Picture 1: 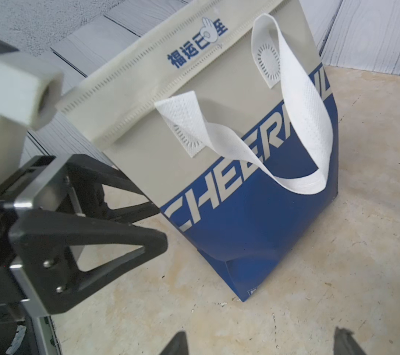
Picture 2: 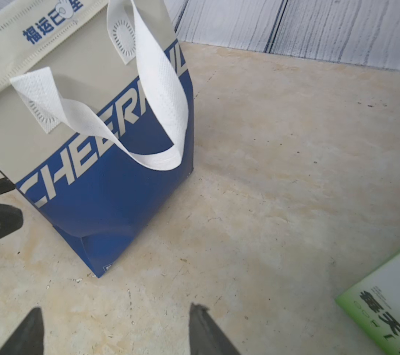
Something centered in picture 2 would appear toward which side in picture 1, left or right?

right

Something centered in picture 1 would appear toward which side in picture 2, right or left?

left

